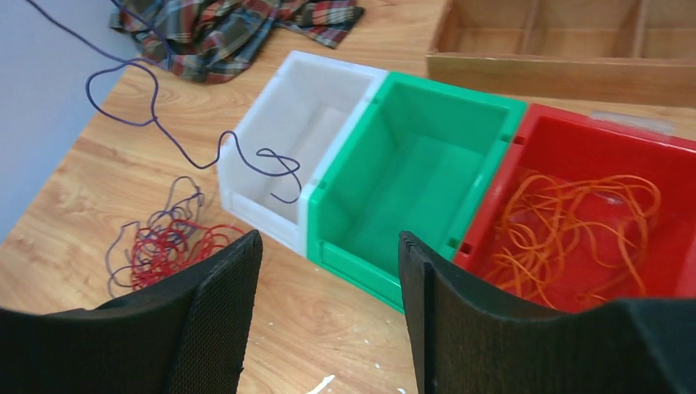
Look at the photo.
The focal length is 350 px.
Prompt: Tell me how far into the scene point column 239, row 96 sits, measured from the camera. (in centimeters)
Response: Point column 239, row 96 sits about 50 cm away.

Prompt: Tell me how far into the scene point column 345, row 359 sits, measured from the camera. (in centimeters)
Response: I'd say 30 cm.

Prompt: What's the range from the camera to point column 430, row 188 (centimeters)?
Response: Close to 34 cm.

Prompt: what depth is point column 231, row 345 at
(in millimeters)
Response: Approximately 105 mm.

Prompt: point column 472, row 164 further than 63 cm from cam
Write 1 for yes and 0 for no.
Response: 0

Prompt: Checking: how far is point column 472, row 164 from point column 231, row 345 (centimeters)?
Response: Close to 29 cm.

